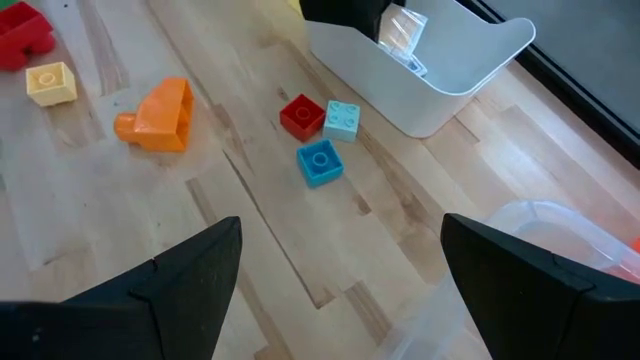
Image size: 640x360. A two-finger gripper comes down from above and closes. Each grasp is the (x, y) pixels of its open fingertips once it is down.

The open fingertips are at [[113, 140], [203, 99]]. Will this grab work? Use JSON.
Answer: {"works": true}

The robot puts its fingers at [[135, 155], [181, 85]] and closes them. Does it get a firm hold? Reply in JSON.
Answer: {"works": true}

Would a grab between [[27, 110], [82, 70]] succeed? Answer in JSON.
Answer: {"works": true}

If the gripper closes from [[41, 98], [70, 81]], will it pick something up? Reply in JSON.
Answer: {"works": false, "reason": "too_narrow"}

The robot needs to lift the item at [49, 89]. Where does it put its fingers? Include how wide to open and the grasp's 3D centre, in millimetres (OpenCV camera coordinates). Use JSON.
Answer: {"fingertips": [[26, 97], [89, 83]], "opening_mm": 55, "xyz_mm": [-255, -86, 317]}

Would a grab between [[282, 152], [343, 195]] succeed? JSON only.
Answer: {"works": true}

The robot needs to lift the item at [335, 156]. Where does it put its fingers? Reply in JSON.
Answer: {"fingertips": [[291, 178], [344, 158]]}

